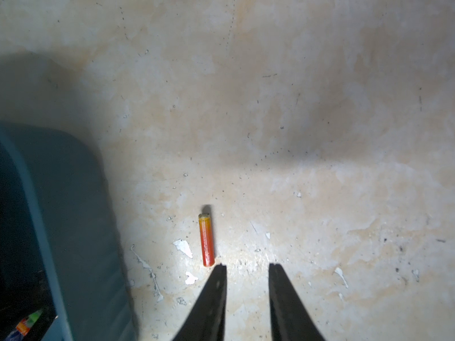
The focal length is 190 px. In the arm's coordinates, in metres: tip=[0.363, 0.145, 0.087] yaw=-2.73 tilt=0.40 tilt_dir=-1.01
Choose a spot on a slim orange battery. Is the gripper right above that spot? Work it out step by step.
Slim orange battery: pixel (206, 229)
Spot straight below the gripper: (244, 222)
Offset right in the picture ≈ -0.032 m
Offset up in the picture ≈ -0.003 m
Picture right, in the arm's axes = (cos(yaw), sin(yaw)) = (cos(-2.73), sin(-2.73)) = (-0.916, -0.400)
Picture up, in the arm's axes = (-sin(yaw), cos(yaw)) = (0.400, -0.916)
Move = offset right · picture right + offset up · picture up = -0.032 · (-0.916, -0.400) + (-0.003) · (0.400, -0.916) = (0.028, 0.016) m
New position = tip + move = (0.363, 0.145) + (0.028, 0.016) = (0.391, 0.161) m
Length of the move = √(0.028² + 0.016²) = 0.032 m
Lined up (within 0.02 m)? 0.032 ≥ 0.02, so no
